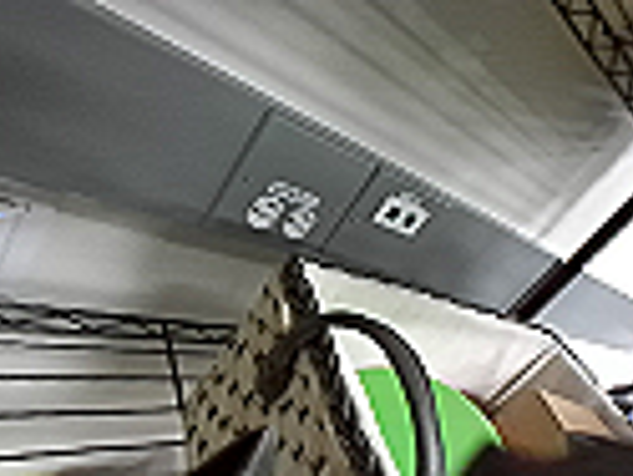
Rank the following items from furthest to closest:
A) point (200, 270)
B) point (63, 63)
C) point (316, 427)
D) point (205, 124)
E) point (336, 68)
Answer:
point (200, 270), point (336, 68), point (205, 124), point (63, 63), point (316, 427)

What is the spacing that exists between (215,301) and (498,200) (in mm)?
403

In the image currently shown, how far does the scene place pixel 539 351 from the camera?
496 millimetres

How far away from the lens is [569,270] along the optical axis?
2.302 ft

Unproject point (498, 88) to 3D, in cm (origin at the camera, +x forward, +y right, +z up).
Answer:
(50.4, 20.4, 16.7)

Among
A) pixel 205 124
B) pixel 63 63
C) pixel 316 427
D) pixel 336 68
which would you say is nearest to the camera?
pixel 316 427

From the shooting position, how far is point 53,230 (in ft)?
1.307

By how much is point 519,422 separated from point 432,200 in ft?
0.801

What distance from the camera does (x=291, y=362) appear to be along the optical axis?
10.19 inches

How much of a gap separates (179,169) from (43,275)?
176mm

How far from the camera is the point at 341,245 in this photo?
486 mm

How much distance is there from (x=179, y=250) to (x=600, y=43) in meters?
0.492

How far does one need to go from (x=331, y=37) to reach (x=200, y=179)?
0.166 metres

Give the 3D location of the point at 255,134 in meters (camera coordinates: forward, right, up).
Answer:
(0.372, -0.049, 0.084)

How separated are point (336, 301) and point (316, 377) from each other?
11.8 cm

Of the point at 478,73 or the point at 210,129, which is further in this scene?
the point at 478,73

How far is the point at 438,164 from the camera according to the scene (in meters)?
0.536

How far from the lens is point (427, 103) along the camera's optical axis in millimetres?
477

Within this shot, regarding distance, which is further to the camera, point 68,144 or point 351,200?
point 351,200

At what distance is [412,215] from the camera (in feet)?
1.637

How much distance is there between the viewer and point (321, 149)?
40.5 cm

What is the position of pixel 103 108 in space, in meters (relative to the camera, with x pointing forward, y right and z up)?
(0.318, -0.145, 0.088)
